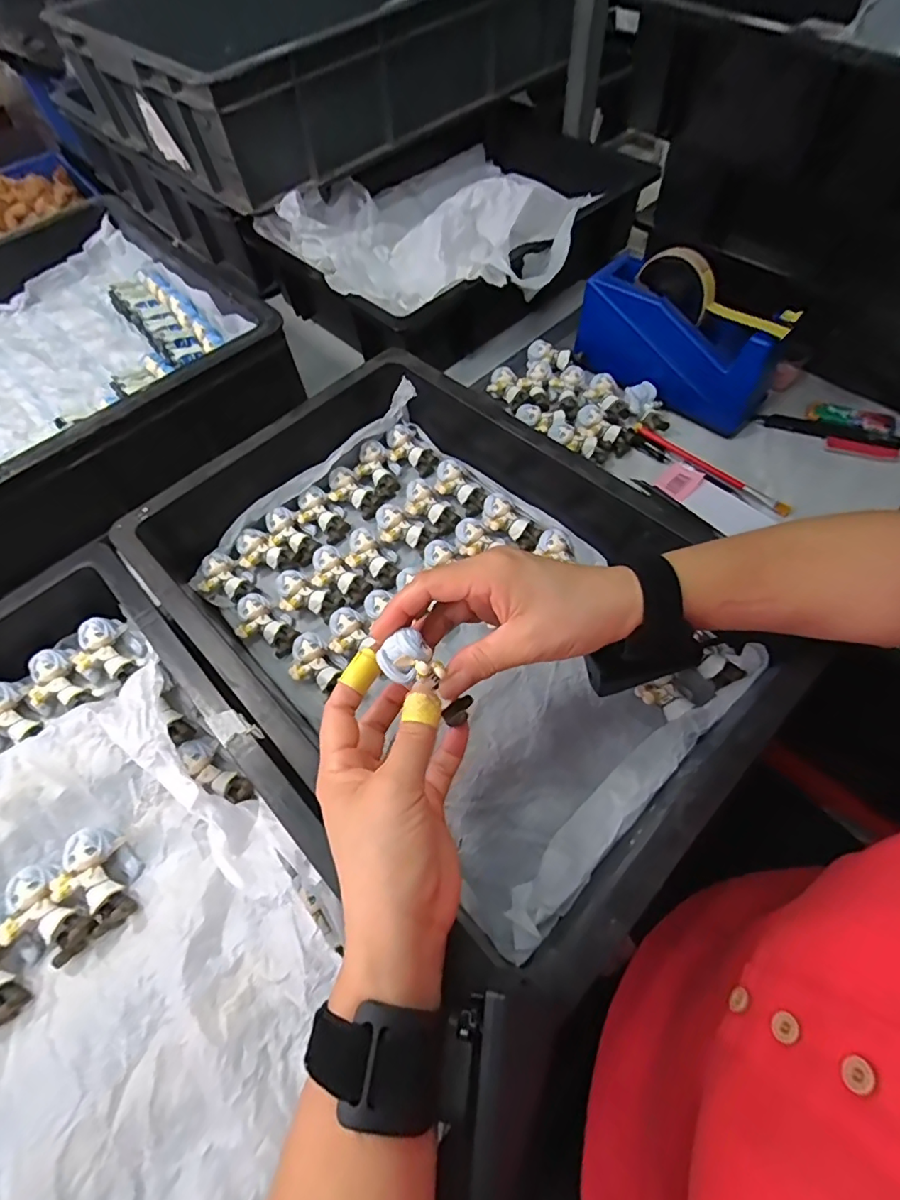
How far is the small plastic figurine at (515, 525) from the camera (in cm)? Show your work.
Opposite edges: (483, 503), (536, 544)
Physical size across the view ≈ 6.1 cm
Size in pixels = sqrt((536 - 483)^2 + (544 - 503)^2) = 67 px
Focal length ≈ 510 px
Distance = focal length * physical size / size in pixels = 510 * 6.1 / 67 = 46.4 cm
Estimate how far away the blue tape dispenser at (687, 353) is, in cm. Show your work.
Opposite edges: (587, 281), (772, 376)
Physical size across the view ≈ 20.8 cm
Size in pixels = sqrt((772 - 587)^2 + (376 - 281)^2) = 208 px
Distance = focal length * physical size / size in pixels = 510 * 20.8 / 208 = 51.0 cm
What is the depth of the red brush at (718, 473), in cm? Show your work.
Opposite edges: (634, 428), (788, 515)
Physical size across the view ≈ 17.2 cm
Size in pixels = sqrt((788 - 634)^2 + (515 - 428)^2) = 177 px
Distance = focal length * physical size / size in pixels = 510 * 17.2 / 177 = 49.6 cm
